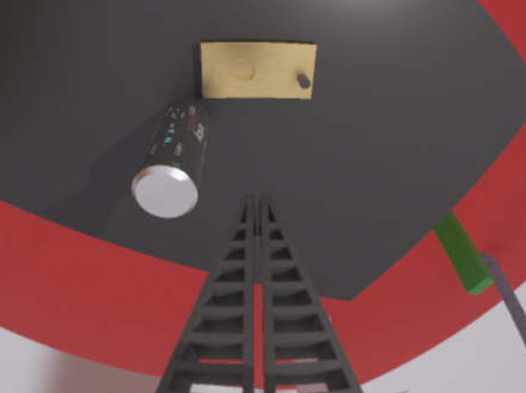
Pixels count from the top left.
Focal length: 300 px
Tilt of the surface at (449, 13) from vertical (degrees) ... 90
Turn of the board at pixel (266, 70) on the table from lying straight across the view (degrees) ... 2
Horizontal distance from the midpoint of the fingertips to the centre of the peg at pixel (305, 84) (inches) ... 2.2
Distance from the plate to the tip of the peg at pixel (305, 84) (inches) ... 0.7
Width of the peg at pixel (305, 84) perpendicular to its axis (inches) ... 0.4
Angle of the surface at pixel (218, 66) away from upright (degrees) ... 90
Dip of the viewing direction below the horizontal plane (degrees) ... 49
